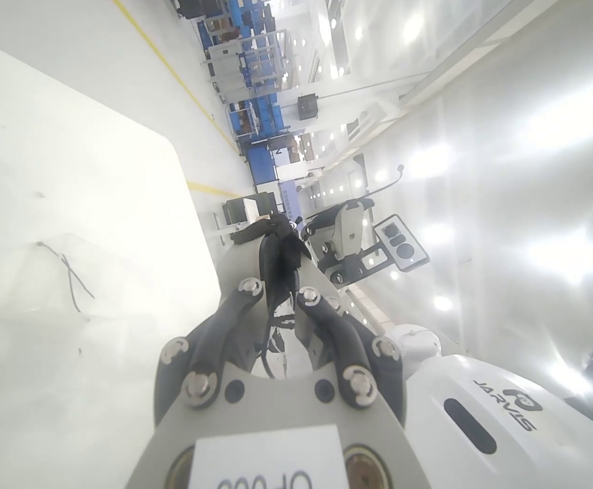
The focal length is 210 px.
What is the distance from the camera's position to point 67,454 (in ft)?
0.73

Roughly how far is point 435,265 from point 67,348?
5827 mm

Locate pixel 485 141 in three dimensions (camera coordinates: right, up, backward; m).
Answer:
(3.153, 1.726, -3.677)

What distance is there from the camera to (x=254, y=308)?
0.09m

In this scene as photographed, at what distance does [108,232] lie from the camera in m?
0.34

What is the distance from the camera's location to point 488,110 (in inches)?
140.51

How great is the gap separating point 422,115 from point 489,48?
132.8 centimetres

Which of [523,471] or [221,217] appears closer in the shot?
[523,471]

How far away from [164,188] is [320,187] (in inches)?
271.90

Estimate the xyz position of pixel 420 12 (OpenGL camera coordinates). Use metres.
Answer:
(2.321, 4.372, -4.020)

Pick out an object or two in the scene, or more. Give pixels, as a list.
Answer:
- clear film (87,252)

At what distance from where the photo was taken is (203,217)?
2.42m

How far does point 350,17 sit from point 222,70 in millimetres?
3505

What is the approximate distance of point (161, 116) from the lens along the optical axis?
2.01 meters

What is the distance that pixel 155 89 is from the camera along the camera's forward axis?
1.99m

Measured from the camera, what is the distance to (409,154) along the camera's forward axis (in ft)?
16.64

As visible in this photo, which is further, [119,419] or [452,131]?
[452,131]

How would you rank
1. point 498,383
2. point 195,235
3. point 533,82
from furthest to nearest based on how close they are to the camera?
point 533,82 > point 195,235 > point 498,383
